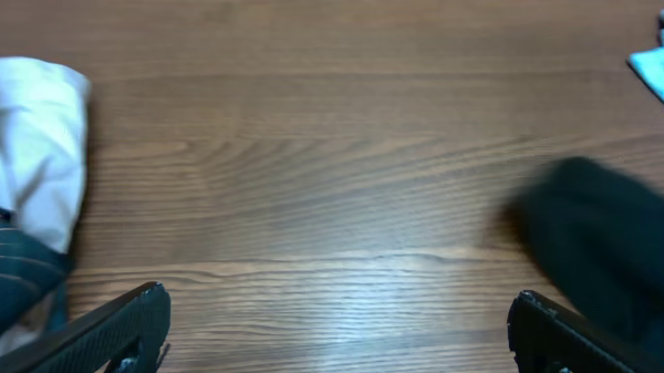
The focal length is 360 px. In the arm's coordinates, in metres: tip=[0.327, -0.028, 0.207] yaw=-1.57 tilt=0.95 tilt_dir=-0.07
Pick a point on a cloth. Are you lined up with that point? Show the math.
Cloth: at (37, 90)
Going straight down, the gripper lands at: (312, 343)
Offset right in the image ≈ -0.242 m
Offset up in the image ≈ 0.186 m
Image right, in the arm's axes = (cos(yaw), sin(yaw)) = (cos(-1.57), sin(-1.57)) = (0.001, -1.000)
Image up, in the arm's axes = (-sin(yaw), cos(yaw)) = (1.000, 0.001)
Move = offset right · image right + offset up · image up = -0.242 · (0.001, -1.000) + 0.186 · (1.000, 0.001) = (0.186, 0.242) m
Goal = tip + move = (0.327, -0.028) + (0.186, 0.242) = (0.513, 0.214) m
Distance to move = √(0.186² + 0.242²) = 0.305 m
Lined up (within 0.02 m)? 0.305 ≥ 0.02, so no
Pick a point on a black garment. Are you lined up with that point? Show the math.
Black garment: at (610, 234)
Going straight down, the gripper lands at: (312, 343)
Offset right in the image ≈ 0.282 m
Offset up in the image ≈ 0.097 m
Image right, in the arm's axes = (cos(yaw), sin(yaw)) = (cos(-1.57), sin(-1.57)) = (0.001, -1.000)
Image up, in the arm's axes = (-sin(yaw), cos(yaw)) = (1.000, 0.001)
Move = offset right · image right + offset up · image up = 0.282 · (0.001, -1.000) + 0.097 · (1.000, 0.001) = (0.097, -0.282) m
Goal = tip + move = (0.327, -0.028) + (0.097, -0.282) = (0.424, -0.310) m
Distance to move = √(0.097² + (-0.282)²) = 0.298 m
Lined up (within 0.02 m)? 0.298 ≥ 0.02, so no
